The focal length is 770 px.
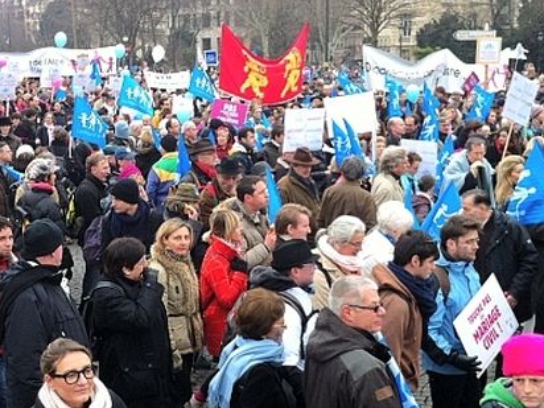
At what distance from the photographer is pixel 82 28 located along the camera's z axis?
2651 inches

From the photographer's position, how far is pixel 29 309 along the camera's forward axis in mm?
3922

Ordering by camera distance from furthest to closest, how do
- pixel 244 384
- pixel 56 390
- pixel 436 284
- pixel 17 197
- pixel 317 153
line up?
pixel 317 153 → pixel 17 197 → pixel 436 284 → pixel 244 384 → pixel 56 390

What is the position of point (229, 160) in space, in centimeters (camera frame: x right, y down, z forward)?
(-39, -39, 692)

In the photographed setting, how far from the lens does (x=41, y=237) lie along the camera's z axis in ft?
13.3

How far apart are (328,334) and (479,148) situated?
18.7 feet

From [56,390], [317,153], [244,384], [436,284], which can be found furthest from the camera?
[317,153]

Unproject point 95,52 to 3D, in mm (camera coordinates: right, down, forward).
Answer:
(-6622, -5705, 28789)

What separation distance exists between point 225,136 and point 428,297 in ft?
20.5

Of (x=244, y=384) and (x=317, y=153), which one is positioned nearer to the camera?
(x=244, y=384)

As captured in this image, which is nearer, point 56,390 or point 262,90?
point 56,390

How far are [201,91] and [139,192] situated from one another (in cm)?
945

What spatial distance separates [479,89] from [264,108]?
4398 mm

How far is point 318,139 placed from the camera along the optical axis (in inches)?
375

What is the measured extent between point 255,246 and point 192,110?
991 cm

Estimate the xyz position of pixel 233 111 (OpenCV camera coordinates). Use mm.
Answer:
(-618, -1463, 12211)

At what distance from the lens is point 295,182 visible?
7.70 meters

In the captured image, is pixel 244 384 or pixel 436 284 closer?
pixel 244 384

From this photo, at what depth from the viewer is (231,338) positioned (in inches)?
172

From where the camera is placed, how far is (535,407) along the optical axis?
123 inches

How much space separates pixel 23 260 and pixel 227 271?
146 centimetres

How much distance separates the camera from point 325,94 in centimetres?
1948

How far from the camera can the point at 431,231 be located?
6.80 m
